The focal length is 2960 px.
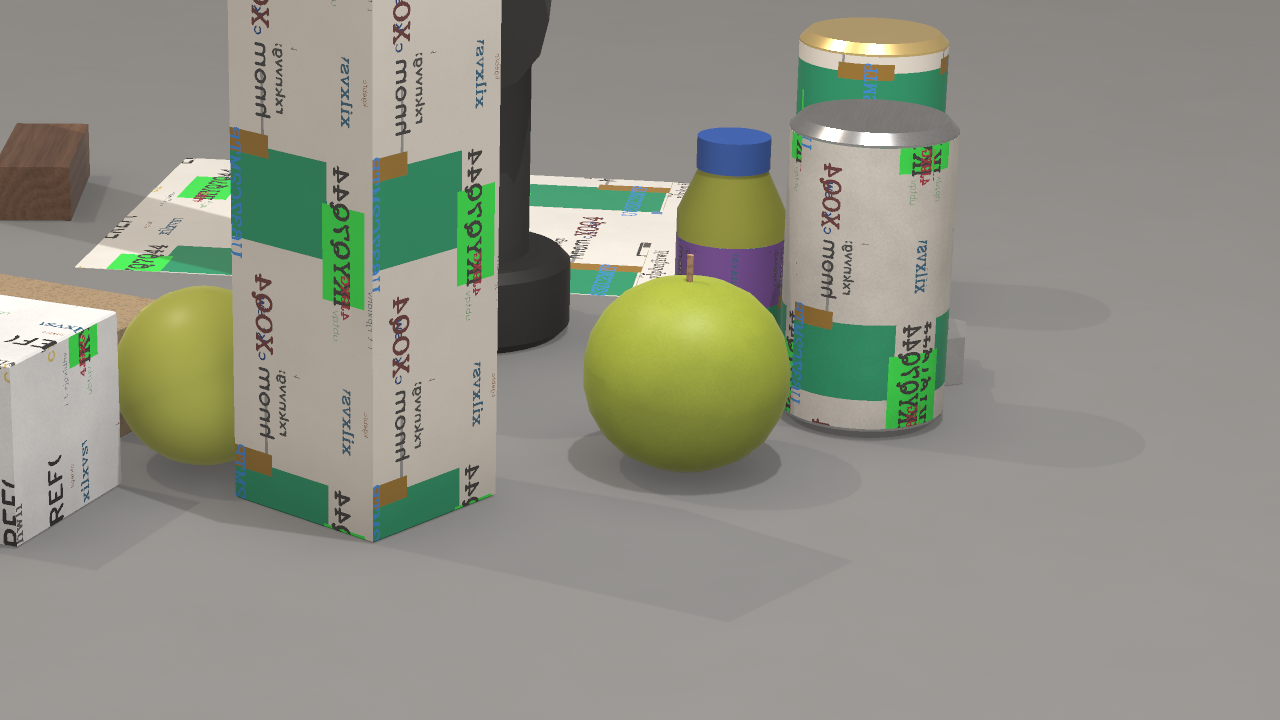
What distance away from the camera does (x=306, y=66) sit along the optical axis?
100.4cm

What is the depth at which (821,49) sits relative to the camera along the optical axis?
1286 mm

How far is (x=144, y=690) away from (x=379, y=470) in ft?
0.480

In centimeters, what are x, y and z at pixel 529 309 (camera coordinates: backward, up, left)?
(-124.5, 2.1, 4.6)

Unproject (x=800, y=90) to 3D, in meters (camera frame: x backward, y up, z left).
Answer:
(-1.306, 0.119, -0.071)

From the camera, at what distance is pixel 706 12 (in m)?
1.963

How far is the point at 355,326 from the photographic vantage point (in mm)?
1017

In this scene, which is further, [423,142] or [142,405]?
[142,405]

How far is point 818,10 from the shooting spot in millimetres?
1980

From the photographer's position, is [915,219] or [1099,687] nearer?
[1099,687]

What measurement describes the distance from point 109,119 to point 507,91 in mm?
465

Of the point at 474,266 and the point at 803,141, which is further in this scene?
the point at 803,141

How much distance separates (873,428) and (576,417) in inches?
4.63

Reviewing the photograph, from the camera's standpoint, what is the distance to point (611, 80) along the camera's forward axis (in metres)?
1.758

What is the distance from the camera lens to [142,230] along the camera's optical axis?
1.415 metres

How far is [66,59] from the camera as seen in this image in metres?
1.773

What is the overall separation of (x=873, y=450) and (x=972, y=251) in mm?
297
